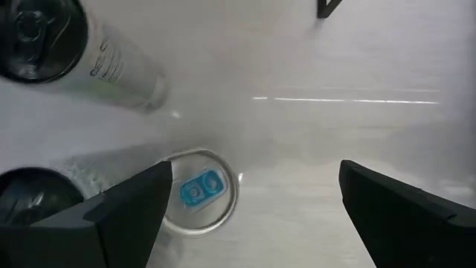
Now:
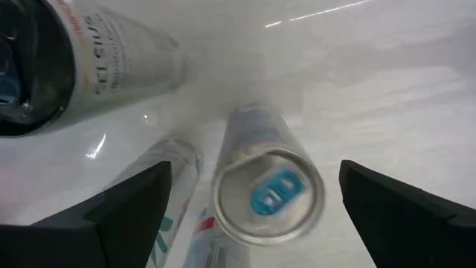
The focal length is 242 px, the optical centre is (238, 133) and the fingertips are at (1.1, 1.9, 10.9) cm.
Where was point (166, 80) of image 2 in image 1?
[146, 97]
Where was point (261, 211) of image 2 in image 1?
[186, 200]
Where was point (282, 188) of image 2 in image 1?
[207, 184]
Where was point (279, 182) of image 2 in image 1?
[205, 179]
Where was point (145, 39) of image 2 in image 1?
[138, 58]
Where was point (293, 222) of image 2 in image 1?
[210, 218]
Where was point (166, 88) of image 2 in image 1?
[143, 105]
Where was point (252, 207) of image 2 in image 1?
[180, 194]
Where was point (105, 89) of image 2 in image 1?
[97, 75]
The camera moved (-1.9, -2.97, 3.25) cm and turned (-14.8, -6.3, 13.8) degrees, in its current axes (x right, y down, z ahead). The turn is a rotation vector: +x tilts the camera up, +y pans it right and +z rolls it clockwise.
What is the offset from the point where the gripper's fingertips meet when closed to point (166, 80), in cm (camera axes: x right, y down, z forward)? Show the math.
Match in image 1: (146, 97)
Lens distortion: small
Corrected for the turn = (146, 97) rotated by (14.8, 6.3, -13.8) degrees = (157, 54)
Disparity in y = 54 - 80 = -26 px
Pixels from centre = 54 - 133 = -79 px
Depth = (focal length * move down - pixels from centre * move ahead) / disparity = (242 * (-2.97) - (-79) * 3.25) / (-26) = (-718.74 - (-256.75)) / (-26) = -461.99 / (-26) = 17.8 cm
Right of the camera = (x - centre x) * depth / focal length = (166 - 238) * 17.8 / 242 = -5.3 cm
Down from the camera = (y - centre y) * depth / focal length = (80 - 133) * 17.8 / 242 = -3.9 cm
From the fingertips = (right, down, depth) - fingertips = (-5.3, -3.9, 17.8) - (1.1, 1.9, 10.9) = (-6.4, -5.8, 6.9) cm
Between the fingers? no
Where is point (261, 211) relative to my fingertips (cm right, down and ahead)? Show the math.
Match in image 1: (186, 200)
Lens distortion: small
Corrected for the turn = (186, 200) rotated by (14.8, 6.3, -13.8) degrees = (224, 143)
Disparity in y = 143 - 211 = -68 px
Pixels from centre = 143 - 133 = 10 px
Depth = (focal length * move down - pixels from centre * move ahead) / disparity = (242 * (-2.97) - 10 * 3.25) / (-68) = (-718.74 - 32.5) / (-68) = -751.24 / (-68) = 11.0 cm
Right of the camera = (x - centre x) * depth / focal length = (261 - 238) * 11.0 / 242 = 1.0 cm
Down from the camera = (y - centre y) * depth / focal length = (211 - 133) * 11.0 / 242 = 3.5 cm
From the fingertips = (right, down, depth) - fingertips = (1.0, 3.5, 11.0) - (1.1, 1.9, 10.9) = (-0.1, 1.6, 0.1) cm
Between the fingers? maybe
